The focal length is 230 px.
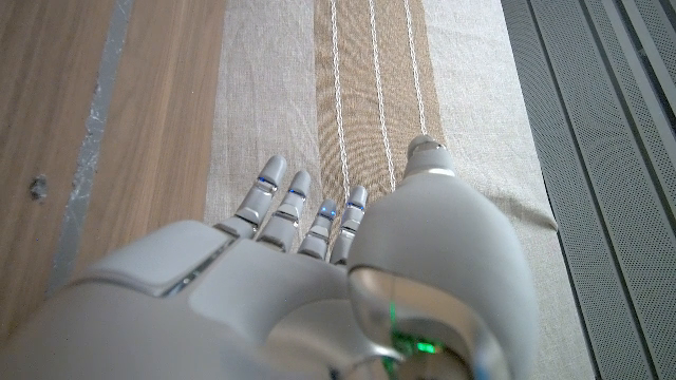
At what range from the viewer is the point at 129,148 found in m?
0.247

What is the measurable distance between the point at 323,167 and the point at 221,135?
8.79 inches

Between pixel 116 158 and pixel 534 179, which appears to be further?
pixel 534 179

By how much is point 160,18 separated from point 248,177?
256 millimetres

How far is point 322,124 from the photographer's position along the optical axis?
1.774 feet

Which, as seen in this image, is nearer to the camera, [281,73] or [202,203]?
[202,203]

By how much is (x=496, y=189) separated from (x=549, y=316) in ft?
0.939

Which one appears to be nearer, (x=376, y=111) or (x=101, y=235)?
(x=101, y=235)

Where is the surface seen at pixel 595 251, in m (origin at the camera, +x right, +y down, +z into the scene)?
(1.123, 0.221, 1.045)

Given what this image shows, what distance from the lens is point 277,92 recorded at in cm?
54.1

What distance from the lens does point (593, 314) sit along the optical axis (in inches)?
41.47

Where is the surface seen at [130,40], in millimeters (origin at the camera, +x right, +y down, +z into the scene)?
(-226, -155, 250)

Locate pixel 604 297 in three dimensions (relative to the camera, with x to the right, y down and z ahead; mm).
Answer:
(1136, 397, 1019)

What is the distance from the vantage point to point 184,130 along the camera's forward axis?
0.369 m

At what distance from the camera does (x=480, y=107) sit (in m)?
0.641

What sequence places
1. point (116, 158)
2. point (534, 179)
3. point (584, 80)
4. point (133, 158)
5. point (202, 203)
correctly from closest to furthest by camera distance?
point (116, 158)
point (133, 158)
point (202, 203)
point (534, 179)
point (584, 80)

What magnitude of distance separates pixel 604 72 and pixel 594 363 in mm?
1197

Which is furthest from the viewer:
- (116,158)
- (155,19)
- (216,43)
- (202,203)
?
(216,43)

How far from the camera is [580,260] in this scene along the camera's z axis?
109.1cm

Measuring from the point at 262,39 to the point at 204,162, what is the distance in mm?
321

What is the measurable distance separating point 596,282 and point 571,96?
2.630ft

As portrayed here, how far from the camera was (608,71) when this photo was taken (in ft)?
3.326

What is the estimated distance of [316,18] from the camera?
60.7 centimetres
